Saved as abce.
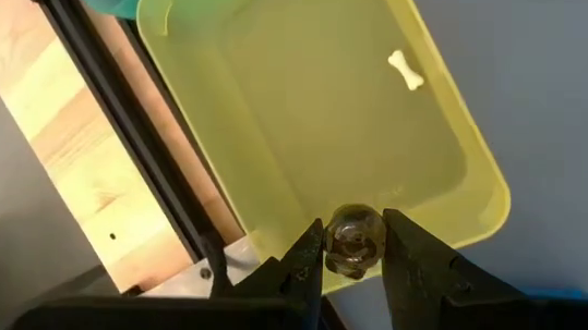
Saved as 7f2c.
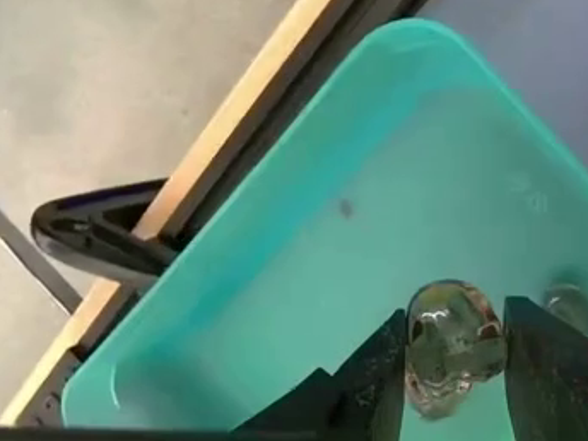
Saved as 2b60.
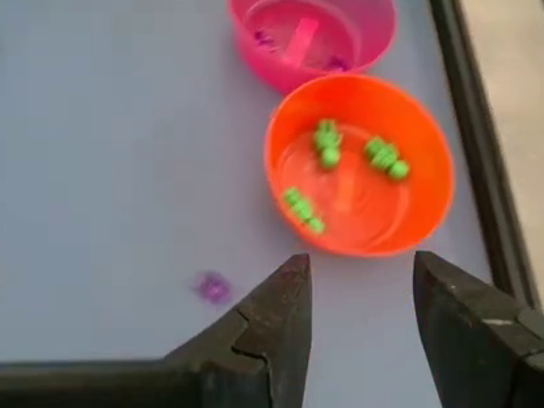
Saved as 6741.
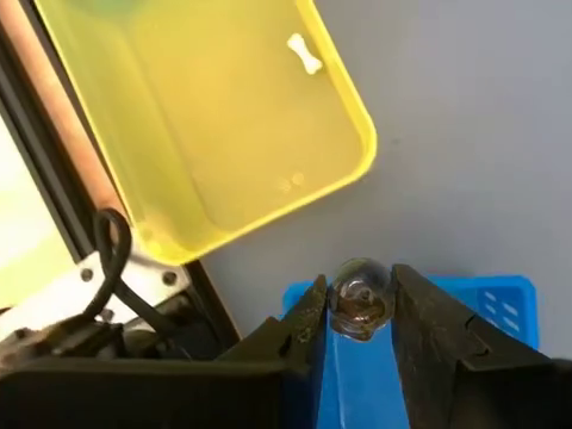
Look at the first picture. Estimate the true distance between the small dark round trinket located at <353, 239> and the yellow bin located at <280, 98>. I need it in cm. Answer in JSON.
{"estimate_cm": 16.4}

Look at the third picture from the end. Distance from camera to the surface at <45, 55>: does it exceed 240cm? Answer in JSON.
{"estimate": false}

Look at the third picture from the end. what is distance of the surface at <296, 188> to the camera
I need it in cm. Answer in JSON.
{"estimate_cm": 20.4}

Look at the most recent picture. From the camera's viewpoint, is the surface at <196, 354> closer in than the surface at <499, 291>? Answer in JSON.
{"estimate": false}

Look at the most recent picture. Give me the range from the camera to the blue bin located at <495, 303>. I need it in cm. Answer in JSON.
{"estimate_cm": 18.9}

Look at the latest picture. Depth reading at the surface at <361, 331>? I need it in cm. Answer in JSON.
{"estimate_cm": 9.2}

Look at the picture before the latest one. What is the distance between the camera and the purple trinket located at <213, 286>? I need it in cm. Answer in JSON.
{"estimate_cm": 25.3}

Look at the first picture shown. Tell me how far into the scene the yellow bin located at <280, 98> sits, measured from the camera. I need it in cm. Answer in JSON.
{"estimate_cm": 24.1}

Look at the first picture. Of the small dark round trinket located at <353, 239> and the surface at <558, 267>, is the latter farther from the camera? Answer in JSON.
{"estimate": true}

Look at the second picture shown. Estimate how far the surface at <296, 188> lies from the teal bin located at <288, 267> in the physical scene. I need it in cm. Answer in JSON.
{"estimate_cm": 4.1}

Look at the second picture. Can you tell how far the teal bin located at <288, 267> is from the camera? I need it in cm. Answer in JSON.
{"estimate_cm": 23.1}

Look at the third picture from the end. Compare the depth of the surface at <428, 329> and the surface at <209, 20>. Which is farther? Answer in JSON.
{"estimate": "surface at <209, 20>"}

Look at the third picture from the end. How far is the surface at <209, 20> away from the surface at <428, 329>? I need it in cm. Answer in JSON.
{"estimate_cm": 100.5}

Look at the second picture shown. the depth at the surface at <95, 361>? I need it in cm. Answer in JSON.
{"estimate_cm": 20.1}

